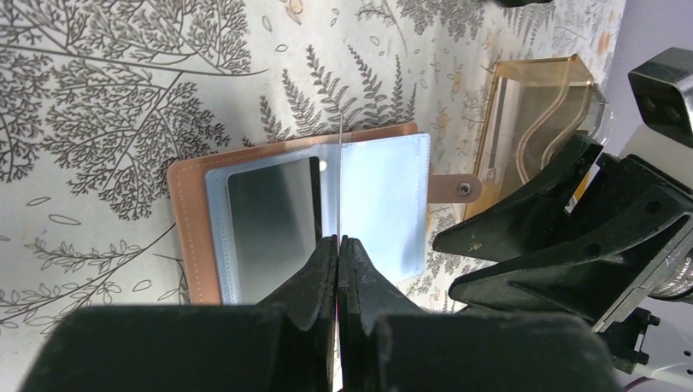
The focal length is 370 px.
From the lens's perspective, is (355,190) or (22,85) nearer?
(22,85)

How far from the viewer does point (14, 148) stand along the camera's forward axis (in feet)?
0.36

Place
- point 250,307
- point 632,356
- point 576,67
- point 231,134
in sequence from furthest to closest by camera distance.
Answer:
1. point 632,356
2. point 576,67
3. point 231,134
4. point 250,307

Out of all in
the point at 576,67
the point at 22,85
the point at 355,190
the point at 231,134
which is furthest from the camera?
the point at 576,67

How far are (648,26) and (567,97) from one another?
48.6cm

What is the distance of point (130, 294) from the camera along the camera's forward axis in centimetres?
14.5

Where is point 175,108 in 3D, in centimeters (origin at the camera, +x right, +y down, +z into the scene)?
(-6.7, -3.4, 14.3)

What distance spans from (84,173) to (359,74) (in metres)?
0.14

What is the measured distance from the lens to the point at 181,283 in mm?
159

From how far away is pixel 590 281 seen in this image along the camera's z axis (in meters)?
0.20

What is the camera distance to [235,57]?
156 millimetres

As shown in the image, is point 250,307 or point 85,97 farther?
point 85,97

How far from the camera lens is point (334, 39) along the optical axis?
193mm

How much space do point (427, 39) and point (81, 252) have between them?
9.12 inches

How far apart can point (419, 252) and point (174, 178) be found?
0.513 ft

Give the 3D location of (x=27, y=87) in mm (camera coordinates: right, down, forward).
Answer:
(-97, -33, 111)

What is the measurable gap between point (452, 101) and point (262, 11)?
7.04 inches

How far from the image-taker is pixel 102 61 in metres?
0.12

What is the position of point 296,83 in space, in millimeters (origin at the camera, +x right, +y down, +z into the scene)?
(-24, -56, 182)

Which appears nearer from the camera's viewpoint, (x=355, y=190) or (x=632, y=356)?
(x=355, y=190)

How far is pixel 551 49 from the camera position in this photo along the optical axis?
0.43 m

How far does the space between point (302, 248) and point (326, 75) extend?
0.302 ft

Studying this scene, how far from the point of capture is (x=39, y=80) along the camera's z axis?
0.368ft
